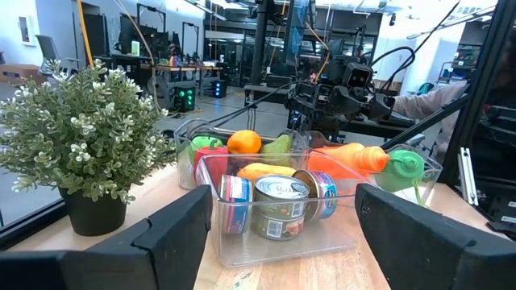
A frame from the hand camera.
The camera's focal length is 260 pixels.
Query: How should I move — left/right, up/down — so the gripper aims at the container near column 330, row 234? Give it in cm. Round it. Leave out the unit. Use signs: + is left and up.
Result: [-9, -19]
Query: left or right for the blue-labelled can near column 235, row 192
Result: left
Query: How far does the TCP still need to travel forward to reach the level of the container near column 330, row 234? Give it in cm. Round it. Leave out the unit.
Result: 22
Query: How far is the blue-labelled can near column 235, row 192 from where the picture was taken? Give it in cm. Round it. Leave out the unit.
Result: 37
